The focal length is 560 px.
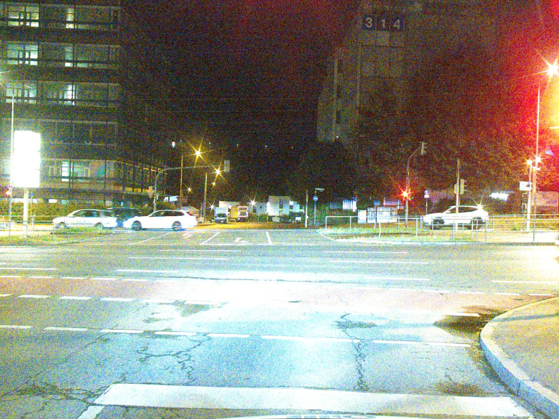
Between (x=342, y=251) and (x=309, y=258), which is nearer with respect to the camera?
(x=309, y=258)

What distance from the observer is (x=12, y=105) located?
5984 centimetres

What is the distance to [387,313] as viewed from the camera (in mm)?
8710

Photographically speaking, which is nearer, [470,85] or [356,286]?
[356,286]

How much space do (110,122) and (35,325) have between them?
181ft

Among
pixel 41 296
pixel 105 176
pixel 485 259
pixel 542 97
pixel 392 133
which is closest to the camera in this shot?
pixel 41 296

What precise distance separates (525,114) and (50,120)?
154ft

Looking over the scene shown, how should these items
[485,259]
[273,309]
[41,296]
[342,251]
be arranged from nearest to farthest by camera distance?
[273,309]
[41,296]
[485,259]
[342,251]

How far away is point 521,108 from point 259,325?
47825 millimetres

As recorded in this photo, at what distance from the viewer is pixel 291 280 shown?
12479 mm

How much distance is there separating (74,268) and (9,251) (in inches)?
315

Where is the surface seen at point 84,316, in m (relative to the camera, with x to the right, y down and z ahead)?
(-2.71, 1.42, 7.94)

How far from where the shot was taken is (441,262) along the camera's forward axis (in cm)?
1686

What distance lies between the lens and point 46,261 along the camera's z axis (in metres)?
16.2

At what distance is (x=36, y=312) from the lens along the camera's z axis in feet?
26.8

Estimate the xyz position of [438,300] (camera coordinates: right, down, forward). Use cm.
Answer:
(289, 158, 1014)

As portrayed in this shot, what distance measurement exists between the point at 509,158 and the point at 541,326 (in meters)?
45.8

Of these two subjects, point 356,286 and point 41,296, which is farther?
point 356,286

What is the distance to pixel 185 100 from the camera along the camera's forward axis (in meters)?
28.0

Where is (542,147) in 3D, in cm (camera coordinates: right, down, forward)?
(2313, -519, 4875)

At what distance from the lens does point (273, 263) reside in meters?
16.3

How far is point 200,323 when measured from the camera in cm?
762

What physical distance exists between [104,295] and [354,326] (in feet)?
15.0
